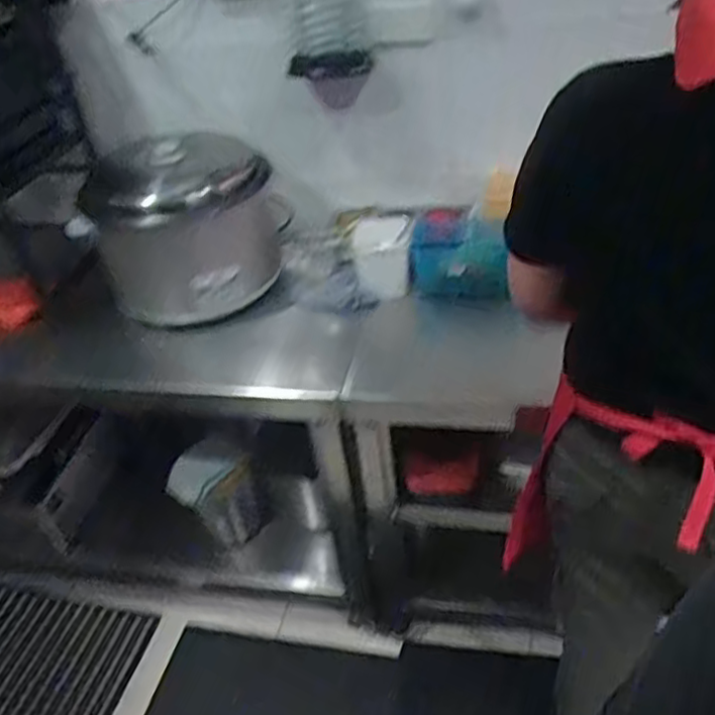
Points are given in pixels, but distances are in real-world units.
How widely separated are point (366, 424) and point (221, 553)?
765mm

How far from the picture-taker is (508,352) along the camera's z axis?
5.172 feet

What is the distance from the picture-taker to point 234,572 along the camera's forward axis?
6.211 feet

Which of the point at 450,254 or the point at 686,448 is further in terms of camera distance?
the point at 450,254

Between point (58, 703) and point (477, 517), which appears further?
point (58, 703)

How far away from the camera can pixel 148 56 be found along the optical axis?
1.672 meters

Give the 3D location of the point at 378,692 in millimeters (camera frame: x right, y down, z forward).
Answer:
(51, 831, 1785)

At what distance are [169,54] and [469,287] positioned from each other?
89.0 centimetres

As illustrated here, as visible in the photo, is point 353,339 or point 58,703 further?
point 58,703

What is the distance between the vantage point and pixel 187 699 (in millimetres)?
1848

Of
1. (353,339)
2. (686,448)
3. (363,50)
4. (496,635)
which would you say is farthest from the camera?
(496,635)

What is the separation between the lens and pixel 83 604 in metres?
1.951

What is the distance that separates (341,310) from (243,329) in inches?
8.30

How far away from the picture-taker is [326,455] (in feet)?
4.938

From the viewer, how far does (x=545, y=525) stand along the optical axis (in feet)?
3.483

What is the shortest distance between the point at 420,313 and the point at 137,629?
1.148 metres

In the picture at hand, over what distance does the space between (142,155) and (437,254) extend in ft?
2.128

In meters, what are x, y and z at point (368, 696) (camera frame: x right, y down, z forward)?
(0.026, 0.838, 1.779)

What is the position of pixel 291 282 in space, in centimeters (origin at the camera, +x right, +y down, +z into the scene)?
(-15.7, -17.8, 170.4)

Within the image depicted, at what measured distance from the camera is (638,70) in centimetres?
59.2

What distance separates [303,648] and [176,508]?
0.495 meters

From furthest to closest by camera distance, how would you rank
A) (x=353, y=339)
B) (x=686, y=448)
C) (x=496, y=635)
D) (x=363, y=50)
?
1. (x=496, y=635)
2. (x=353, y=339)
3. (x=363, y=50)
4. (x=686, y=448)

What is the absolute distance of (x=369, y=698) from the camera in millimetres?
1778
